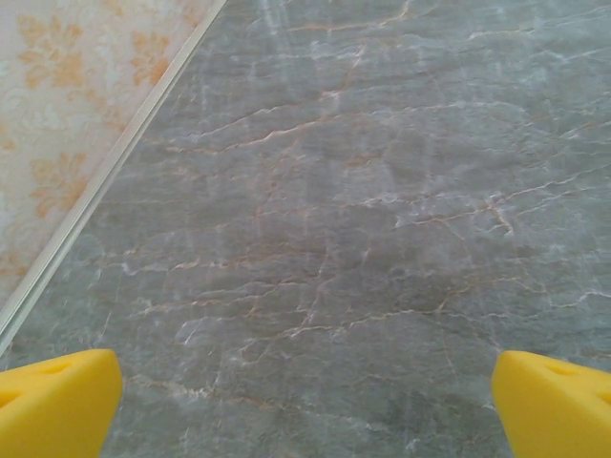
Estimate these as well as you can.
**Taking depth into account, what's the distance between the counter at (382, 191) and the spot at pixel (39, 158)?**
0.250 m

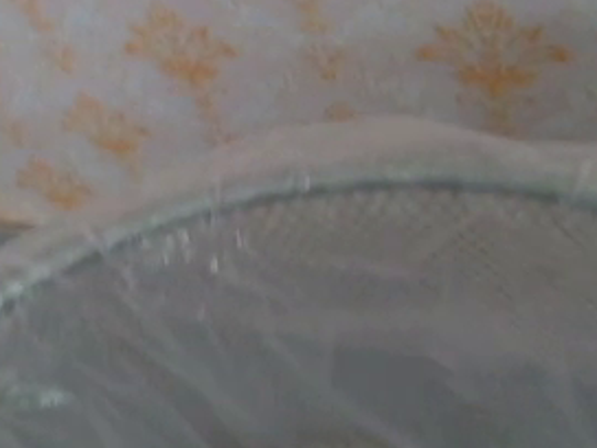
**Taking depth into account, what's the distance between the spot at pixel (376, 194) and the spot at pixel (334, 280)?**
0.025 m

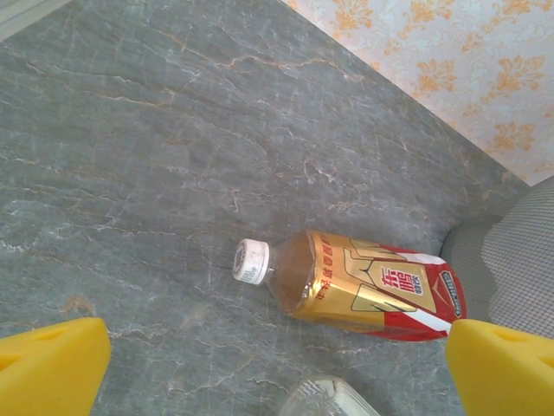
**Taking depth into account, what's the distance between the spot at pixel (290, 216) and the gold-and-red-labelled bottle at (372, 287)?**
0.104 m

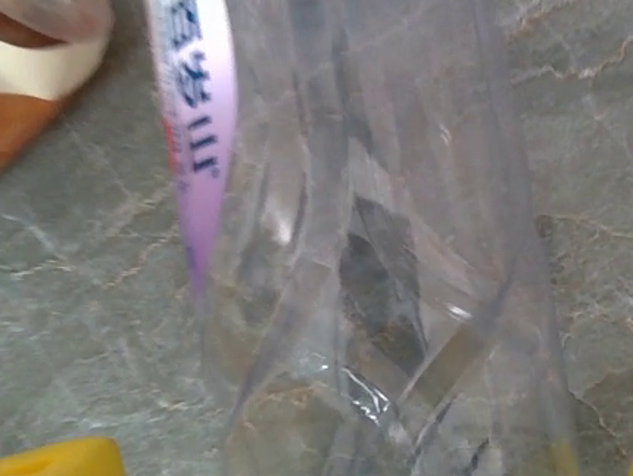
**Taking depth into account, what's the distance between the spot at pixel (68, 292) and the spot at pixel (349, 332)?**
0.069 m

